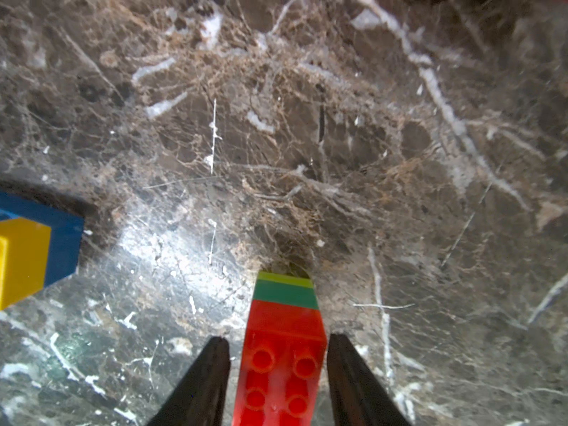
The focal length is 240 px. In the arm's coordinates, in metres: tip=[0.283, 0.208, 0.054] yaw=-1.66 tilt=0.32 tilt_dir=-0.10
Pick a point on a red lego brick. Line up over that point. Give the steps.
Red lego brick: pixel (285, 340)
Where the gripper would land: (280, 348)
Error right in the image ≈ 0.002 m
Error up in the image ≈ 0.005 m
Image right, in the arm's axes = (cos(yaw), sin(yaw)) = (cos(-1.66), sin(-1.66)) = (-0.089, -0.996)
Image up, in the arm's axes = (-sin(yaw), cos(yaw)) = (0.996, -0.089)
Move = error right · image right + error up · image up = 0.002 · (-0.089, -0.996) + 0.005 · (0.996, -0.089) = (0.005, -0.002) m
New position = tip + move = (0.283, 0.208) + (0.005, -0.002) = (0.288, 0.206) m
Distance to move = √(0.005² + (-0.002)²) = 0.005 m
Lined up before moving (within 0.02 m)? 0.005 < 0.02, so yes
